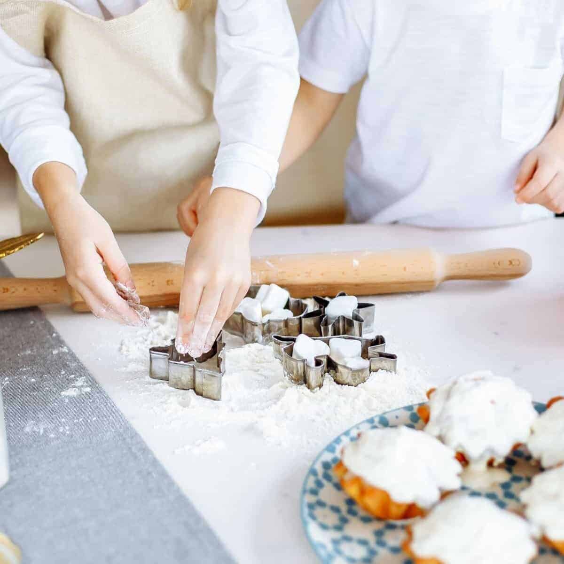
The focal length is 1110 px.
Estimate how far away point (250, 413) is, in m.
0.84
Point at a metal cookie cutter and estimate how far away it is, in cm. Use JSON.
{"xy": [330, 364], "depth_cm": 87.2}
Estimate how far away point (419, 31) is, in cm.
116.4
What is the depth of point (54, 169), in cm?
97.1
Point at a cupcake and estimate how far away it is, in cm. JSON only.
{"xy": [397, 472], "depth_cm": 69.7}
